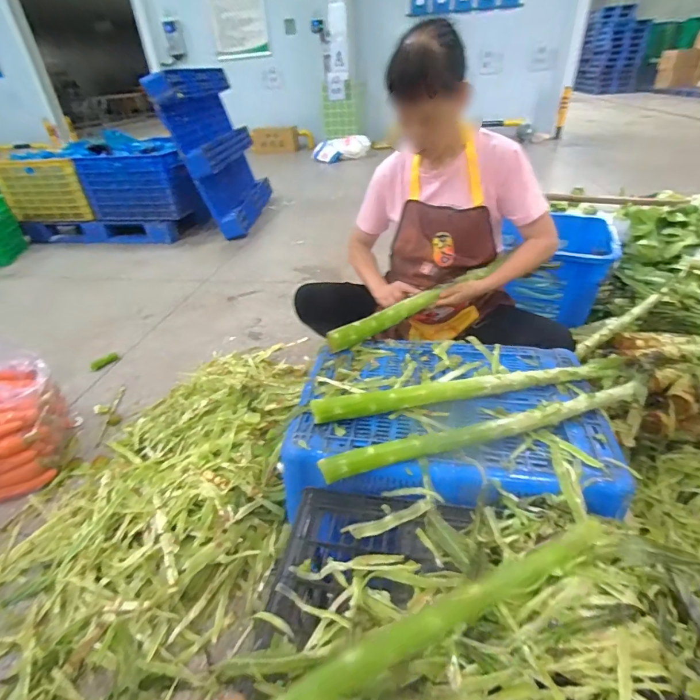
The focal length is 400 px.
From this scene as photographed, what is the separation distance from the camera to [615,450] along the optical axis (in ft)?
2.248

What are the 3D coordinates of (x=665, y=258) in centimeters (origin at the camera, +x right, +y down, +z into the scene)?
(131.4, -38.2, 166.8)

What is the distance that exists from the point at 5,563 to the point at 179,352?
0.799m

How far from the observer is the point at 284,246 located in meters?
2.421

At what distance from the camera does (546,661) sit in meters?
0.469

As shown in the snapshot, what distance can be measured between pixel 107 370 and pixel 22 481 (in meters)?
0.523

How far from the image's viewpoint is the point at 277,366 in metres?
1.459

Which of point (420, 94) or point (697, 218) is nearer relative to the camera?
point (420, 94)

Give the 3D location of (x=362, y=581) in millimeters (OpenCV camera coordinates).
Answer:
(17, 320, 552)

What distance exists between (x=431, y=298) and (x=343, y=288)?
33.2cm

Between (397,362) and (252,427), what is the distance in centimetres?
42.8

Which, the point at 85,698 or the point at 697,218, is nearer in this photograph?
the point at 85,698

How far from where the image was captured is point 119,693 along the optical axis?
2.325ft

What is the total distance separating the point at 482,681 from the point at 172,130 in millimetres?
2569

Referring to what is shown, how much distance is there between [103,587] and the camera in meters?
0.827

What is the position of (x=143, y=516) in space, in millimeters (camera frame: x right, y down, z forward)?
(-475, 382, 919)

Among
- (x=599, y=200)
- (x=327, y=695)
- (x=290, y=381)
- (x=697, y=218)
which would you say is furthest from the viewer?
(x=599, y=200)

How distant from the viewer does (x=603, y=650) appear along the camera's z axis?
0.469 m

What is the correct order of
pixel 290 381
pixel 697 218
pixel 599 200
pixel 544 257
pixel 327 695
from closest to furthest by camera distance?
1. pixel 327 695
2. pixel 544 257
3. pixel 290 381
4. pixel 697 218
5. pixel 599 200

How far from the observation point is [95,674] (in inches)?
29.25

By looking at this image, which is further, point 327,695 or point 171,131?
point 171,131

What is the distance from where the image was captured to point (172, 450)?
1.113 meters

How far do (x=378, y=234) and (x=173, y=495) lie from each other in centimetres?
91.4
